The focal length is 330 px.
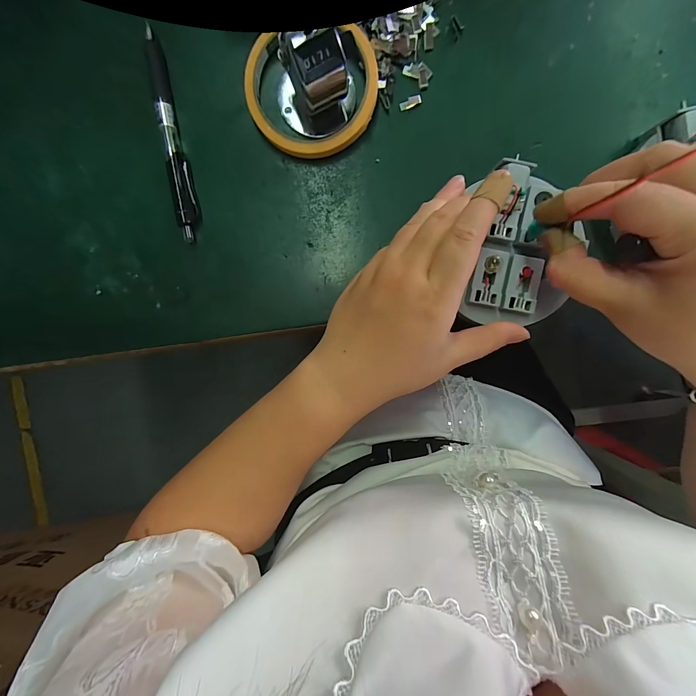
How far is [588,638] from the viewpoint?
5.32 inches

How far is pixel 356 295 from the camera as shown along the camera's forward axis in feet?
0.679

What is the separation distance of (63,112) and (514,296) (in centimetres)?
33.8

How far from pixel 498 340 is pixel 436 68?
19.6cm

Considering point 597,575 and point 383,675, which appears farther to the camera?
point 597,575

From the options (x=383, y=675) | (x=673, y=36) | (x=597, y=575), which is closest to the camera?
(x=383, y=675)

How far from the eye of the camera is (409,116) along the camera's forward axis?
0.235m

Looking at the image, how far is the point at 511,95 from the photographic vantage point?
23.1 cm

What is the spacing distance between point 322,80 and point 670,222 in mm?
196

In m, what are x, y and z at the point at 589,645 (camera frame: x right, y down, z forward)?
(0.099, 0.122, 0.133)

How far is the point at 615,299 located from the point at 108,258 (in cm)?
32.4

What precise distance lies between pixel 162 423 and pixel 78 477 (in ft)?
0.974

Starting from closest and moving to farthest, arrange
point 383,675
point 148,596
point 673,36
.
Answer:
point 383,675, point 148,596, point 673,36

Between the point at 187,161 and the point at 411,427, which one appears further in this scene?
the point at 411,427

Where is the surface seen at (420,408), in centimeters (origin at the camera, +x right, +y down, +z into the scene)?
(6.8, 5.7, 30.8)

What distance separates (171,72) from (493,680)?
1.266ft

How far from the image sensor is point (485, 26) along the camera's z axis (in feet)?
0.748

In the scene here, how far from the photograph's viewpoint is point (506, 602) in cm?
15.9

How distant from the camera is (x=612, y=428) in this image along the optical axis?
2.640 feet

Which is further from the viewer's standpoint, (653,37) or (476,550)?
(653,37)

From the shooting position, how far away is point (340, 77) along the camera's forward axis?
199mm

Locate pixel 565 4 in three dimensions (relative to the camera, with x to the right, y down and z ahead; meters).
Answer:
(0.154, -0.243, 0.230)

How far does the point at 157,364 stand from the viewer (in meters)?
0.986
